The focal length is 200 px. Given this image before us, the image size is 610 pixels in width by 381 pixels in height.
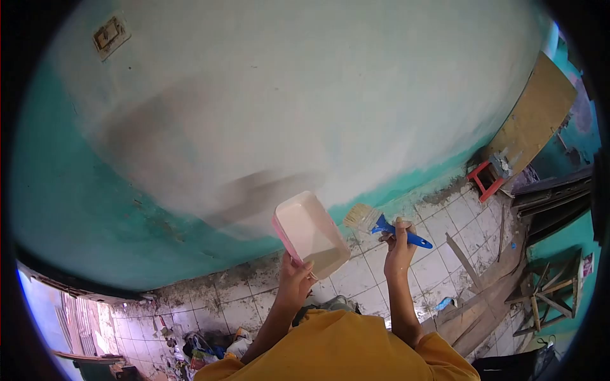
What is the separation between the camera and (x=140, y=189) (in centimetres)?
42.4

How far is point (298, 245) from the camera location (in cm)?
46.7

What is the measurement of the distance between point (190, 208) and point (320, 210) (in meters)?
0.498

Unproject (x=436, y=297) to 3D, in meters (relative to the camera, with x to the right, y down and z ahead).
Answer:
(1.016, 0.802, 1.152)

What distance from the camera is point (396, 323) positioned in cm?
34.4

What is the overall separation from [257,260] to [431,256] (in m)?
1.392

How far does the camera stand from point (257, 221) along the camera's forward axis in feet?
2.951

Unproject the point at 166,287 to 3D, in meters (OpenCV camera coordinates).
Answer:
(-1.273, 0.816, 1.271)

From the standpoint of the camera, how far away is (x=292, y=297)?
0.349 metres

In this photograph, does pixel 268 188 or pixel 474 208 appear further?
pixel 474 208

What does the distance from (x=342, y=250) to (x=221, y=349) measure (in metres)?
1.287

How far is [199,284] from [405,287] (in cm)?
157.8

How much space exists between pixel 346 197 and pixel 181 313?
1.623 metres

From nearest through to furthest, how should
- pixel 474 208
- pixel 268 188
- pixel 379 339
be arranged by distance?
1. pixel 379 339
2. pixel 268 188
3. pixel 474 208

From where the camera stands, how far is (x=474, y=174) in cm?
144.4

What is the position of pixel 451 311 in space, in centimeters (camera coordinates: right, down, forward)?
(114.5, 92.3, 104.2)

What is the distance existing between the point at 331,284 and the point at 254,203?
0.895 metres

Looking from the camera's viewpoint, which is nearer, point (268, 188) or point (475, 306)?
point (268, 188)

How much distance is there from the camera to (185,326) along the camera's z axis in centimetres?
112.1

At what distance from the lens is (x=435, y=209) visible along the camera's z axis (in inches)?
58.15

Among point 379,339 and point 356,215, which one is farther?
point 356,215

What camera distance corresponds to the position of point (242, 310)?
1.237 m

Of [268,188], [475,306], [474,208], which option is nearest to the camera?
[268,188]
